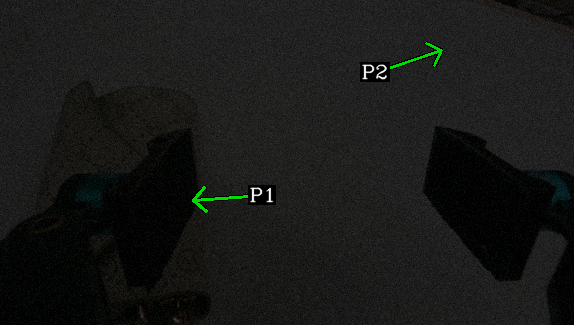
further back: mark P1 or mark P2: Mark P2
